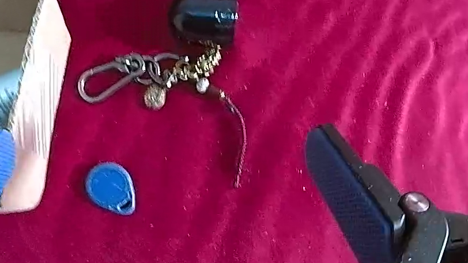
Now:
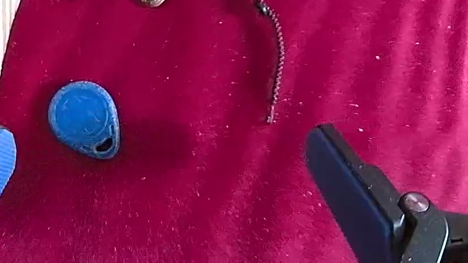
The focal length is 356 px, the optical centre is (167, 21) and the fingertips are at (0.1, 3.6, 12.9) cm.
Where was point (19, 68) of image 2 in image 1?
[61, 154]
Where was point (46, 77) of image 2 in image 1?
[82, 160]
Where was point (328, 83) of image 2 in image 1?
[279, 158]
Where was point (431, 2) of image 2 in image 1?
[371, 85]
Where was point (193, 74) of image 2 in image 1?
[184, 156]
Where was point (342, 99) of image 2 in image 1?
[290, 168]
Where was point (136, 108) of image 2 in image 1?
[146, 180]
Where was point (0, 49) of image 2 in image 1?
[48, 143]
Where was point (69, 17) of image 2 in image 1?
[95, 117]
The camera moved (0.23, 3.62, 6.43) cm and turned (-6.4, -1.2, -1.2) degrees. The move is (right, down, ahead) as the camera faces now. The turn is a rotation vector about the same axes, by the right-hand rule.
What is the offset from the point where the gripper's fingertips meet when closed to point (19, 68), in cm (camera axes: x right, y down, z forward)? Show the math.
In image 1: (61, 154)
Lens distortion: significant, but it mostly cancels in the depth
Without the rotation = (61, 154) rotated by (6.4, 1.2, 1.2) degrees = (70, 108)
Disparity in x = 70 − 19 = 51 px
Pixels from centre = 70 − 167 = -97 px
Depth = (focal length × move right − pixels from centre × move ahead) ÷ disparity = (356 × 0.23 − (-97) × 6.43) ÷ 51 = (81.88 − (-623.71)) ÷ 51 = 705.59 ÷ 51 = 13.8 cm
Right of the camera ≈ -6.1 cm
Down from the camera ≈ 1.9 cm
Offset = (right, down, depth) − fingertips = (-6.1, 1.9, 13.8) − (0.1, 3.6, 12.9) = (-6.2, -1.7, 0.9) cm
If I closed now, would that point be between the fingertips? no
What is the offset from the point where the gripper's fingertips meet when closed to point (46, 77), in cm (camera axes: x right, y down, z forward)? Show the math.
In image 1: (82, 160)
Lens distortion: significant, but it mostly cancels in the depth
Without the rotation = (82, 160) rotated by (6.4, 1.2, 1.2) degrees = (90, 114)
Disparity in x = 90 − 46 = 44 px
Pixels from centre = 90 − 167 = -77 px
Depth = (focal length × move right − pixels from centre × move ahead) ÷ disparity = (356 × 0.23 − (-77) × 6.43) ÷ 44 = (81.88 − (-495.11)) ÷ 44 = 576.99 ÷ 44 = 13.1 cm
Right of the camera ≈ -4.7 cm
Down from the camera ≈ 2.2 cm
Offset = (right, down, depth) − fingertips = (-4.7, 2.2, 13.1) − (0.1, 3.6, 12.9) = (-4.8, -1.4, 0.2) cm
If I closed now, would that point be between the fingertips? maybe
